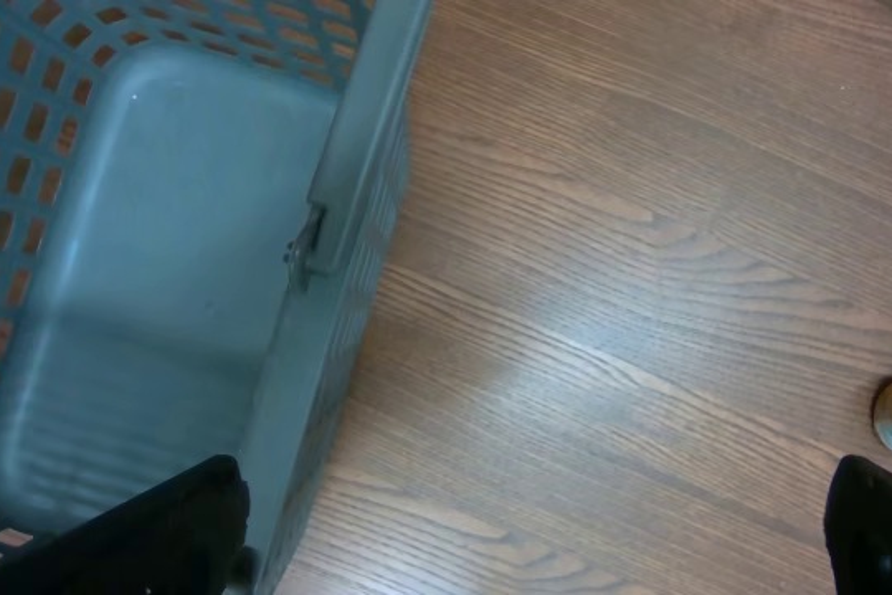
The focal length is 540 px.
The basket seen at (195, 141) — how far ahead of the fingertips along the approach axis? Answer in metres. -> Around 0.346 metres.
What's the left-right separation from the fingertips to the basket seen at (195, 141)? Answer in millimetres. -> 241 millimetres to the left.
